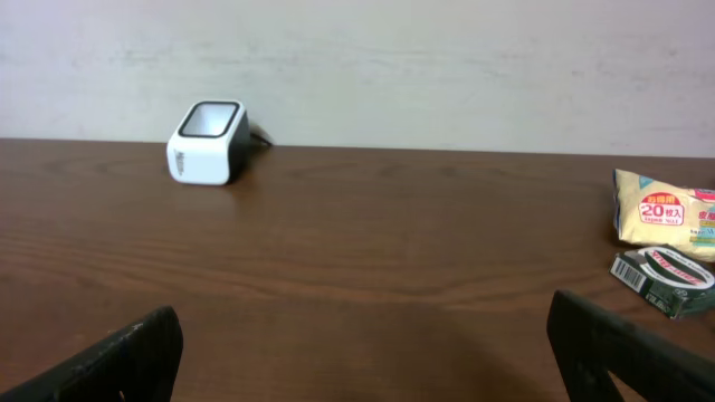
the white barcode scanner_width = 4.6 inches
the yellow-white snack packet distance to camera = 14.5 inches
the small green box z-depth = 12.4 inches
